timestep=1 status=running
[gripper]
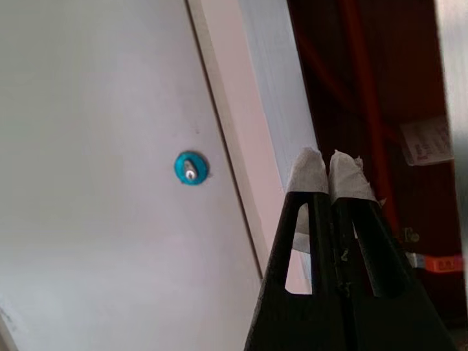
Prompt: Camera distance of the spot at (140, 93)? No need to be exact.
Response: approximately 64 centimetres

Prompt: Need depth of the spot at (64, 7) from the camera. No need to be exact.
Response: approximately 63 centimetres

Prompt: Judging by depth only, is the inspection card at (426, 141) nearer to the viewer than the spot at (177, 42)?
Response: yes

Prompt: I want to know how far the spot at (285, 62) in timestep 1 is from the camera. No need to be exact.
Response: approximately 35 centimetres

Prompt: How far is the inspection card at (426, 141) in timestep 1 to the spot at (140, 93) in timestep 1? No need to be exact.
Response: approximately 41 centimetres

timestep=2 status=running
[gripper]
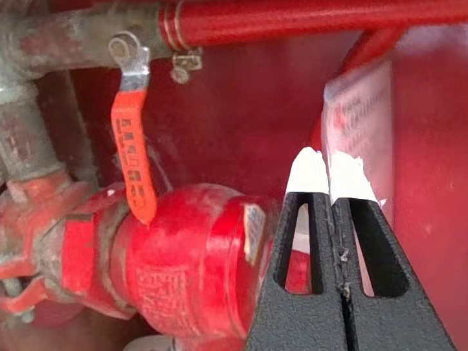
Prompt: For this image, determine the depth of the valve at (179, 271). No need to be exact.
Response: approximately 25 centimetres

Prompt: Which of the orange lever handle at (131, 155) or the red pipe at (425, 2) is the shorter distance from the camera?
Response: the red pipe

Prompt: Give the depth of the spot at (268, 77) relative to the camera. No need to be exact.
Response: approximately 31 centimetres

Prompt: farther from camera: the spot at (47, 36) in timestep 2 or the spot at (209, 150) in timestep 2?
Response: the spot at (209, 150) in timestep 2

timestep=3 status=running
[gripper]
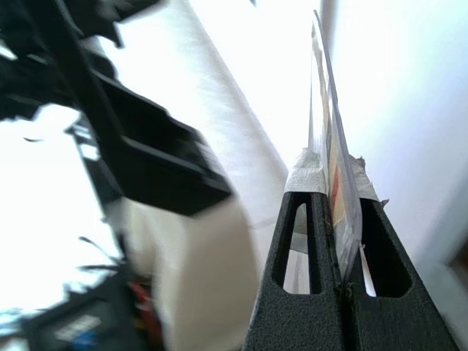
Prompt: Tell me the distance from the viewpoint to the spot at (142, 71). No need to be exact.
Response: approximately 246 centimetres

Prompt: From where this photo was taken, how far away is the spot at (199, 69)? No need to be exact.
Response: approximately 236 centimetres

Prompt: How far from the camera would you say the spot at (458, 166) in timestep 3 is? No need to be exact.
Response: approximately 72 centimetres

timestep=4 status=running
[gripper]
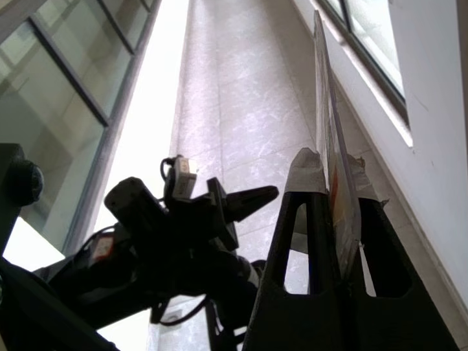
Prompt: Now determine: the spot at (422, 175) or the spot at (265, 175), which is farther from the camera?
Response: the spot at (265, 175)

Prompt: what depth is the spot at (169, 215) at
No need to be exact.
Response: approximately 56 centimetres

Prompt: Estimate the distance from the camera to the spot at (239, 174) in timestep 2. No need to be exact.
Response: approximately 35 centimetres

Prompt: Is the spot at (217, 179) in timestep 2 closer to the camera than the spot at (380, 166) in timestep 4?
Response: yes

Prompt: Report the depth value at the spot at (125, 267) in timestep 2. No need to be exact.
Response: approximately 27 centimetres

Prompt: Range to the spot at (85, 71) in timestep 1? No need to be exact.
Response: approximately 65 centimetres

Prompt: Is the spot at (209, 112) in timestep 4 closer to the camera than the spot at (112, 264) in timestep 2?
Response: no

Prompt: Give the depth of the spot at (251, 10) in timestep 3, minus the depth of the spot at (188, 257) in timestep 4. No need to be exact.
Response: 95 centimetres

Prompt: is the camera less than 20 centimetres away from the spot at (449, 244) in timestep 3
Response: no

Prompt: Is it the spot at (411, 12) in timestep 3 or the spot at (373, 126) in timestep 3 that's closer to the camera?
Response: the spot at (411, 12) in timestep 3

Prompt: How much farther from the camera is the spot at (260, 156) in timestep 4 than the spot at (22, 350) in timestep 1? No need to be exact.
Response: 205 centimetres

